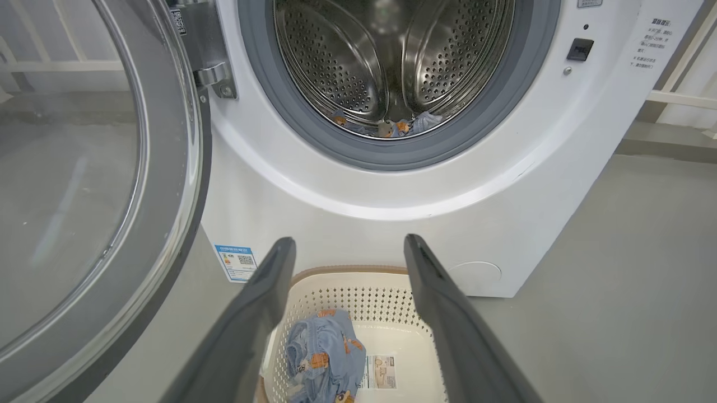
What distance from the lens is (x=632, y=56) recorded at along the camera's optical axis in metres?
0.27

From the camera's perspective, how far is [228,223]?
0.45 m

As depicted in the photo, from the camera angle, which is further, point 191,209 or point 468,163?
point 468,163

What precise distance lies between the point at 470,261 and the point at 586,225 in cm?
48.1

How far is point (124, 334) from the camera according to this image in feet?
0.58

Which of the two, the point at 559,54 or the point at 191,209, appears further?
the point at 559,54

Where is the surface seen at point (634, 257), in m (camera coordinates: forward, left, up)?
(0.648, -0.676, -0.150)

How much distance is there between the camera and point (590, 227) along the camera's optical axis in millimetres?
723

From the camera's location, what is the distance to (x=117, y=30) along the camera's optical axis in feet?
0.59

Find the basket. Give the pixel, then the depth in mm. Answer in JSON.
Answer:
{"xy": [392, 296], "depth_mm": 490}

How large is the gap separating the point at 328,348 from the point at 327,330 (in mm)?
25

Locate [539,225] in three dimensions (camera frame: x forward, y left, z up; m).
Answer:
(0.424, -0.281, -0.046)

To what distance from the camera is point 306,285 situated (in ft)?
1.47

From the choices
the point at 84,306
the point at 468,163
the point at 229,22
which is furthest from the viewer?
the point at 468,163

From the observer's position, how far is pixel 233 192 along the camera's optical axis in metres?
0.41

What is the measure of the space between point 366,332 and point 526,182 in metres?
0.36

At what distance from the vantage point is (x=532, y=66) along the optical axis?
0.30m

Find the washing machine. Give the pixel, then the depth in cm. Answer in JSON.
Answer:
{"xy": [503, 196], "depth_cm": 39.2}

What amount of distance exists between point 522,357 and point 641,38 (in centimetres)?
48.8
